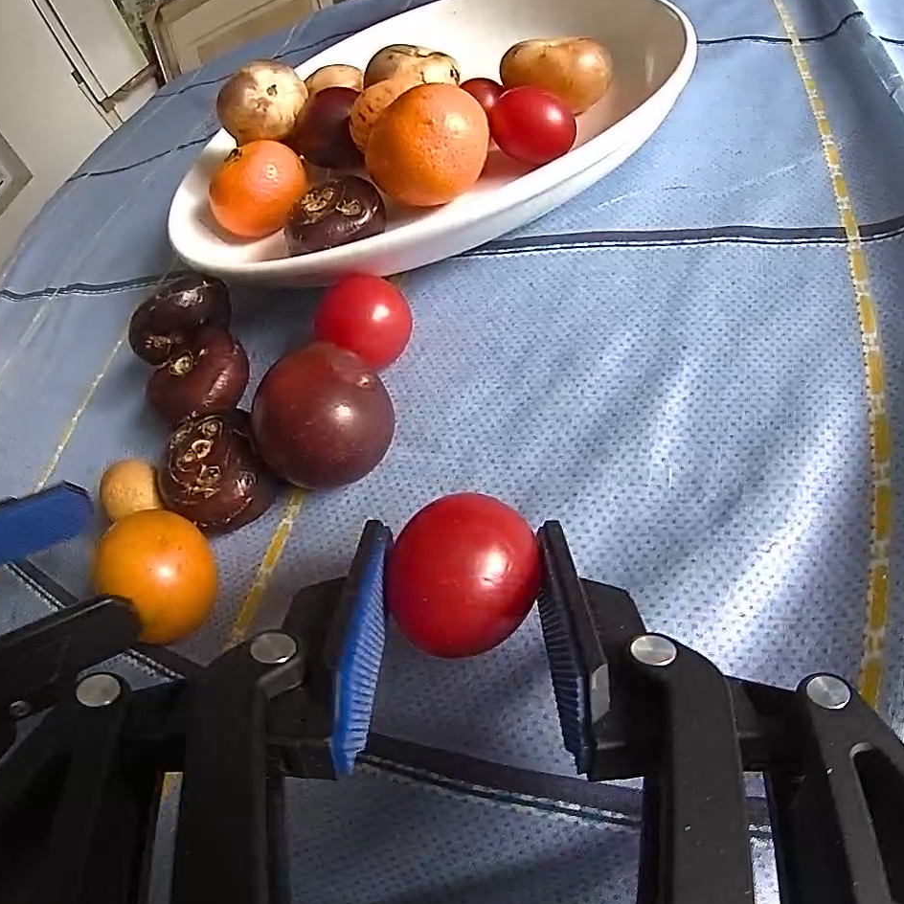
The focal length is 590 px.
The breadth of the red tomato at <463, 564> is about 2.9 centimetres.
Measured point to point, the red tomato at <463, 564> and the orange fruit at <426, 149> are 14.0 centimetres apart.
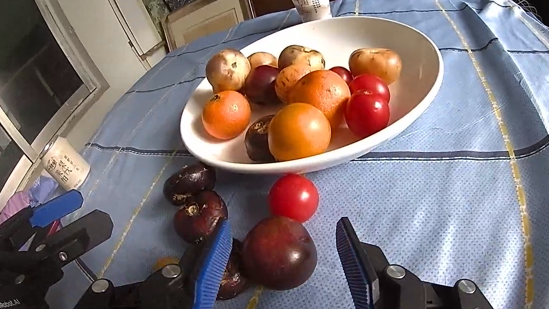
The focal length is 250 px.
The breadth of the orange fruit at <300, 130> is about 3.7 centimetres.
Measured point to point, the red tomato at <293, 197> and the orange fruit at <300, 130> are 3.8 centimetres apart.
